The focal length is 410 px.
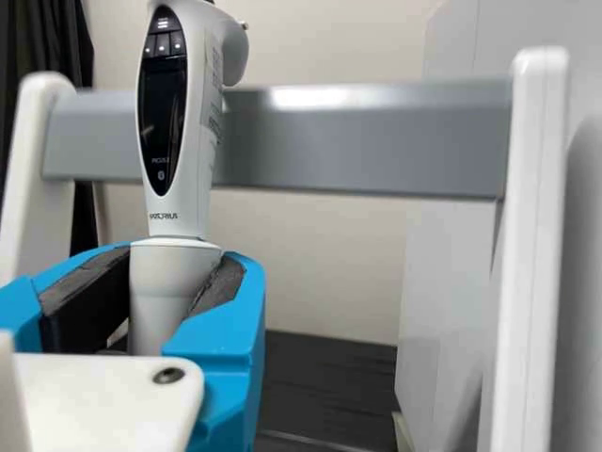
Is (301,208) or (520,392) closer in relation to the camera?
(520,392)

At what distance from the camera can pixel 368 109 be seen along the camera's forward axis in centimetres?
18.6

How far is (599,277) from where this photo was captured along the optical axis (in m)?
0.17

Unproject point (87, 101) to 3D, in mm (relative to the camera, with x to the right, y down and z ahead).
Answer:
(-123, -72, 239)

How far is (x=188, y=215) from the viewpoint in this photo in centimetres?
12.0

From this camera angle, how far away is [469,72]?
0.31 meters

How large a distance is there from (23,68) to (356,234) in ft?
2.72

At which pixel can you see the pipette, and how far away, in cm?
(183, 121), 11.7 cm

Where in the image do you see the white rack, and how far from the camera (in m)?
(377, 136), 0.185 m

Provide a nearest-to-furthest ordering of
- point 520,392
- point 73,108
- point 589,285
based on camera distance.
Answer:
point 520,392, point 589,285, point 73,108

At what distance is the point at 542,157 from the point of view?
160 millimetres

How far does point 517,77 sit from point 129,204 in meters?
1.01

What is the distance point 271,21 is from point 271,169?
30.70 inches

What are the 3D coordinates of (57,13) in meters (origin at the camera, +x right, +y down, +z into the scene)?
(-0.559, -0.492, 0.957)

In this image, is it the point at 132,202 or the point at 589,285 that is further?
the point at 132,202

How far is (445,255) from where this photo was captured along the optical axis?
0.35 m

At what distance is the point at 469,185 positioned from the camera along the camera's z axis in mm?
173

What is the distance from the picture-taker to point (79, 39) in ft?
3.29

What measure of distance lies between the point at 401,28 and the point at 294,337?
0.62 m
